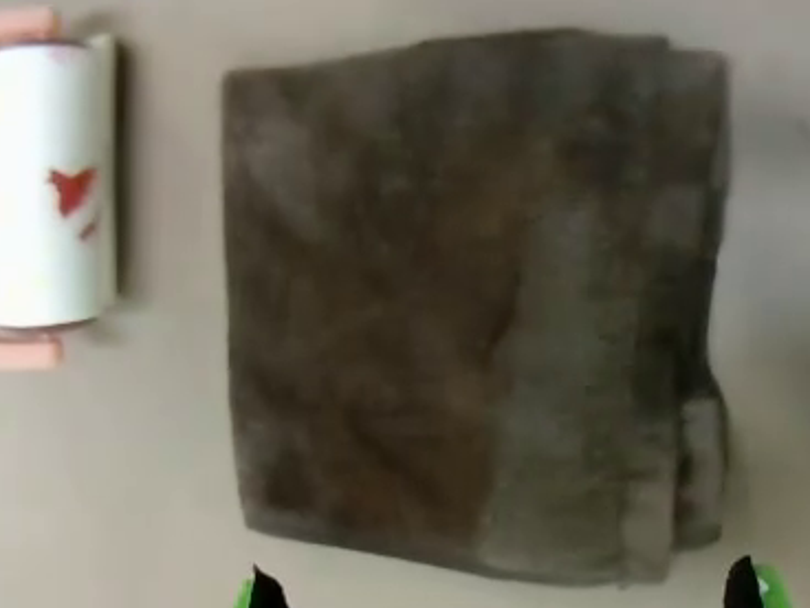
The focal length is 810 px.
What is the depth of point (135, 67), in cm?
28.6
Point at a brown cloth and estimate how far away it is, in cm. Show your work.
Pixel: (472, 223)
Endpoints: (473, 39), (482, 572)
Size in the image = √((482 − 473)² + (572 − 39)²) = 533 px
Real size ≈ 16.3 cm
Distance from the camera = focal length × real size / size in the image = 810 × 16.3 / 533 = 24.8 cm
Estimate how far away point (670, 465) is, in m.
0.218
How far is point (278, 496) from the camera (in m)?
0.276
